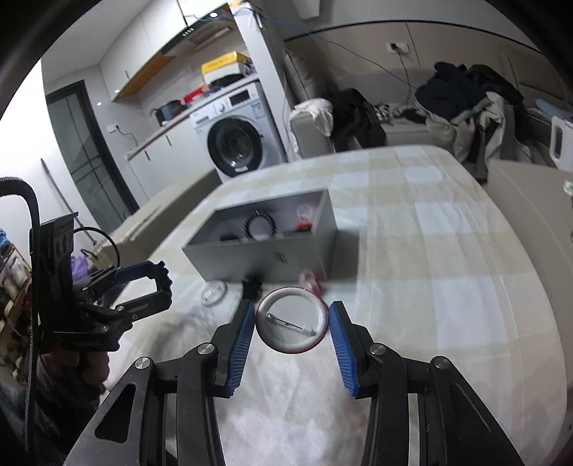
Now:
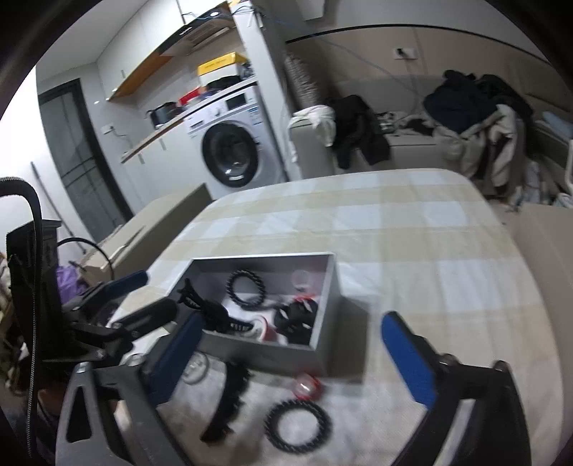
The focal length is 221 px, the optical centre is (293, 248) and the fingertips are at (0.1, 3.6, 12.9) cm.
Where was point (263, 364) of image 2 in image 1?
[274, 277]
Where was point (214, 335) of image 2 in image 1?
[231, 245]
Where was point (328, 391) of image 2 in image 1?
[328, 291]
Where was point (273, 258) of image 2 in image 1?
[281, 199]
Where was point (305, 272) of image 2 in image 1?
[306, 206]
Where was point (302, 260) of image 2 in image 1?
[303, 198]
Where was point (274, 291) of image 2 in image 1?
[282, 227]
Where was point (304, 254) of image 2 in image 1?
[305, 192]
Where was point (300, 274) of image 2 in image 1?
[302, 208]
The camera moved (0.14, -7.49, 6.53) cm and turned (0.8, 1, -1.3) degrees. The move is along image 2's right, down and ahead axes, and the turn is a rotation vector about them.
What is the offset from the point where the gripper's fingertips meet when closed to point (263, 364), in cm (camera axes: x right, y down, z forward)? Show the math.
Same point in image 1: (274, 277)
Lens distortion: too large to triangulate
Estimated depth ≈ 17.6 cm
Right of the camera ≈ -2.7 cm
Down from the camera ≈ 10.3 cm
Offset = (right, down, depth) − fingertips = (-2.7, 10.3, 17.6) − (0.1, 3.6, 12.9) = (-2.8, 6.7, 4.7) cm
Between the fingers? no
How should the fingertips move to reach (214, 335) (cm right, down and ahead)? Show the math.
Same point in image 1: (231, 245)
Lens distortion: too large to triangulate
Estimated depth ≈ 16.3 cm
Right of the camera ≈ -6.5 cm
Down from the camera ≈ 7.1 cm
Offset = (right, down, depth) − fingertips = (-6.5, 7.1, 16.3) − (0.1, 3.6, 12.9) = (-6.6, 3.5, 3.4) cm
Between the fingers? no
